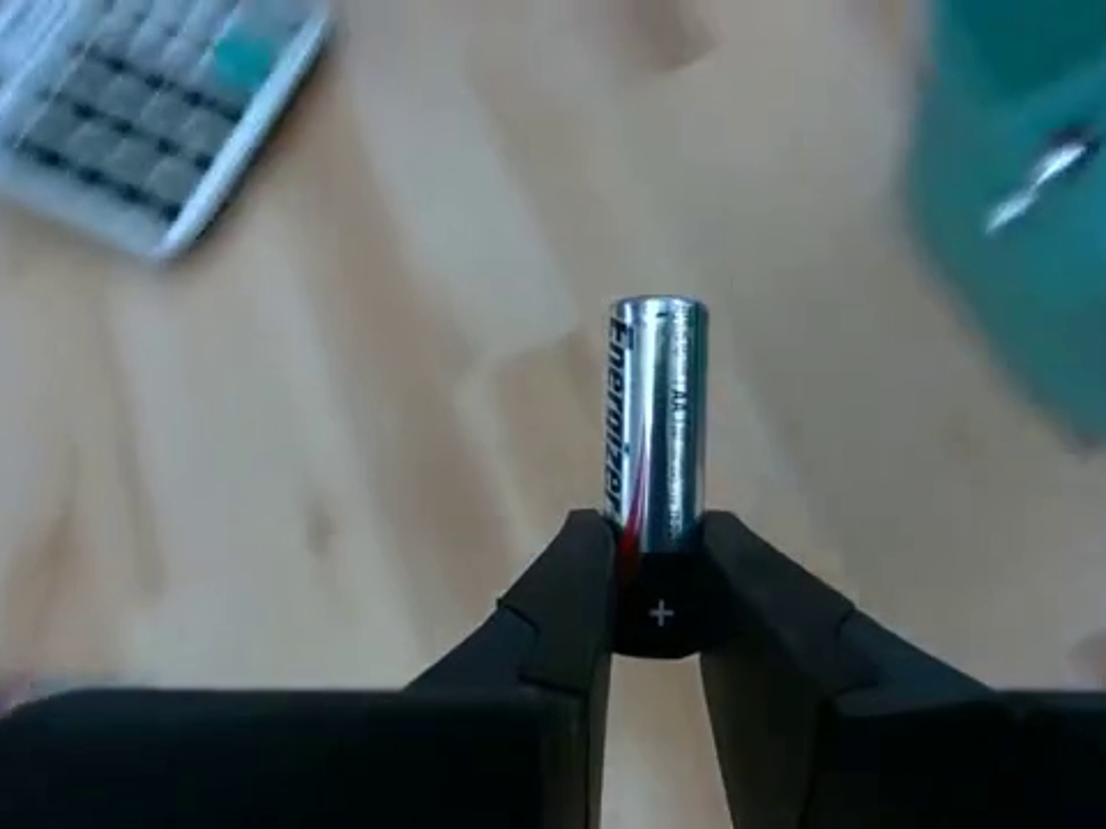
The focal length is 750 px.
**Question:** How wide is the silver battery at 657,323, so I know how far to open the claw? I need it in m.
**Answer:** Around 0.013 metres

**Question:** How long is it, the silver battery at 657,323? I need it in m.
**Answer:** Around 0.032 metres

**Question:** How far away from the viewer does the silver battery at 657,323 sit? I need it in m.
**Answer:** Around 0.095 metres

